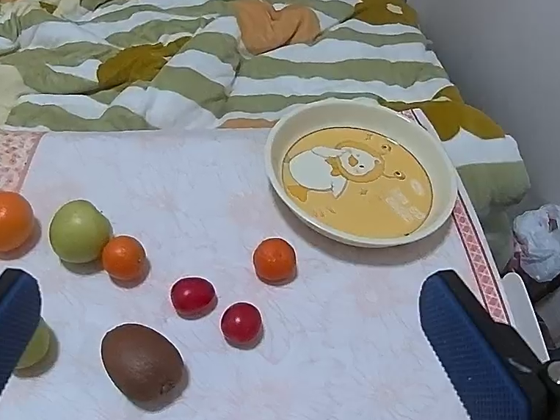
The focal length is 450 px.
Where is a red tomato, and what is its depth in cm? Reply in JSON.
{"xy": [191, 295], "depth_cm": 33.5}
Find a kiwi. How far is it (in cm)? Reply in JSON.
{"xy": [146, 368], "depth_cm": 27.5}
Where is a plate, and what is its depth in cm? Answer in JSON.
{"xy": [358, 172], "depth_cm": 45.8}
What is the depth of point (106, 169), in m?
0.458
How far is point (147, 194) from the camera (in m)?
0.435
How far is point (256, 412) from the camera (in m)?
0.286
